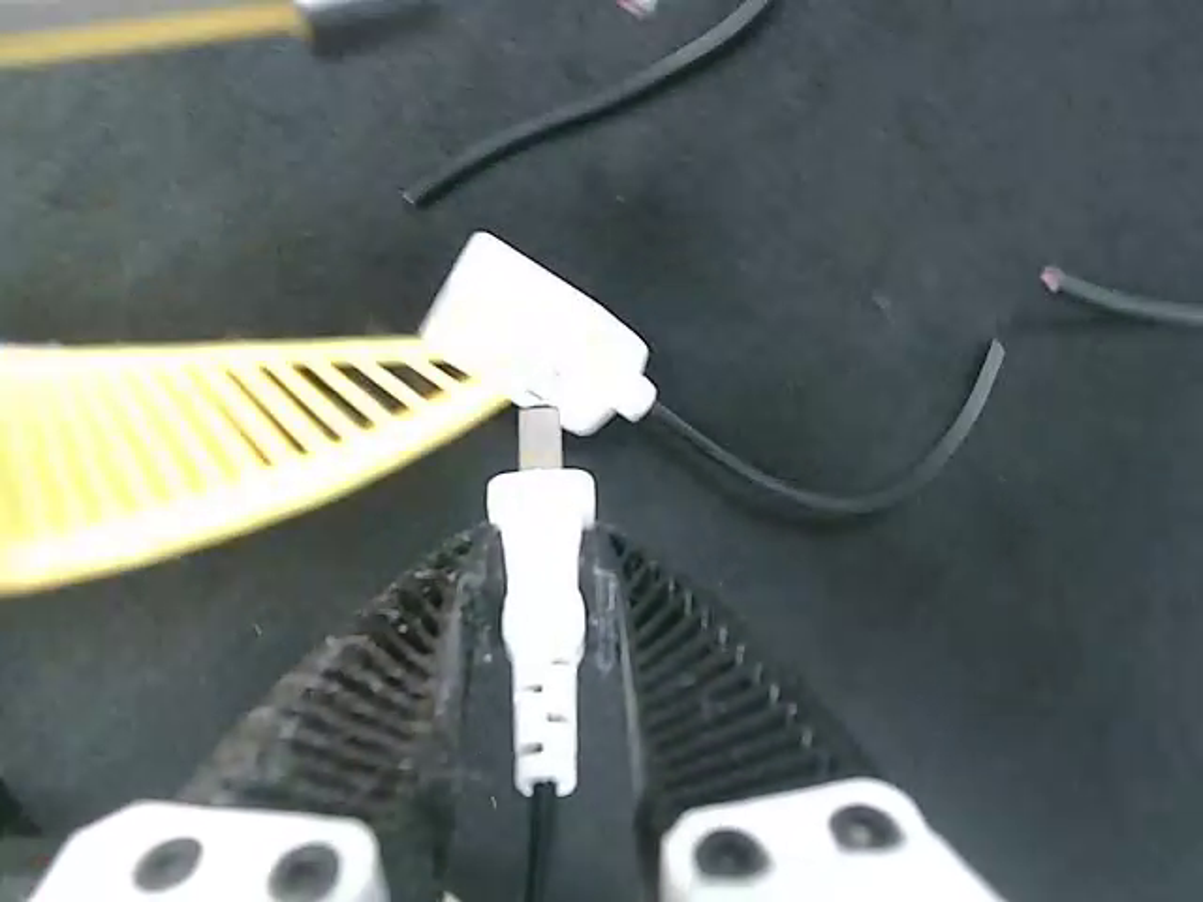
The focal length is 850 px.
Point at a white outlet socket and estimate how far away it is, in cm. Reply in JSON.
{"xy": [546, 348], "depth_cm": 20.6}
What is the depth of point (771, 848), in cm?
7.3
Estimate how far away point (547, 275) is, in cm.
20.6
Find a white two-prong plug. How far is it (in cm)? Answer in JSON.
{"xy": [540, 637], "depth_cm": 10.8}
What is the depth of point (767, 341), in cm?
23.1
